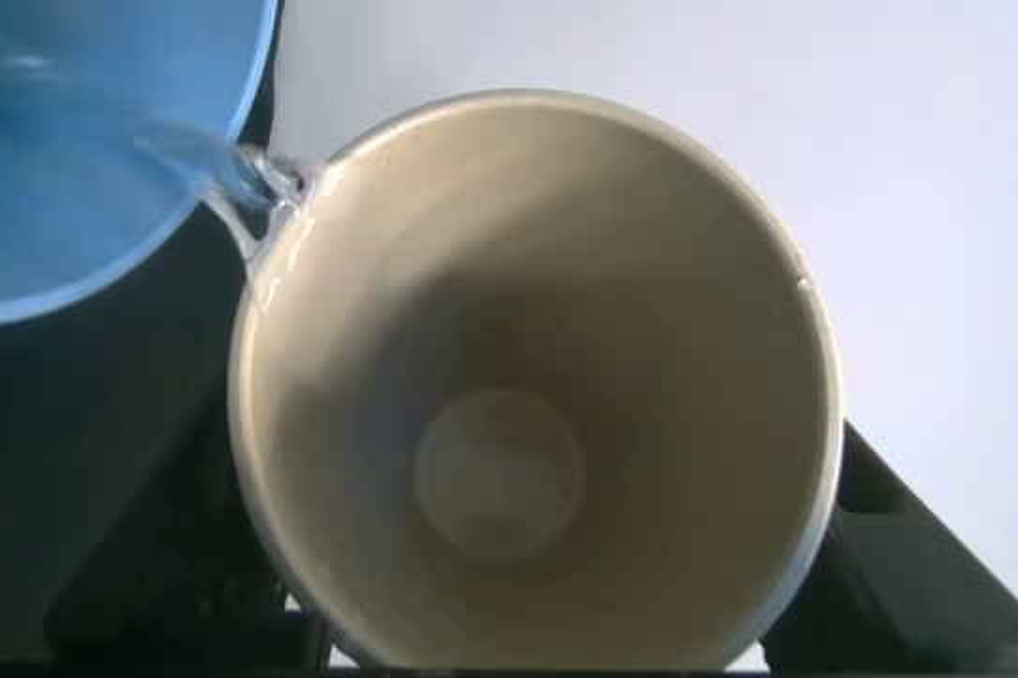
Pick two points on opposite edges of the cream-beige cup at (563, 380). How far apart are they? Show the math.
True size ≈ 7.3 cm
Edges: (230, 380), (837, 380)
Size in the image = 837 - 230 = 607 px
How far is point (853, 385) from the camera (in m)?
0.32
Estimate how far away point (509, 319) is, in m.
0.13
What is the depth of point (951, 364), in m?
0.33
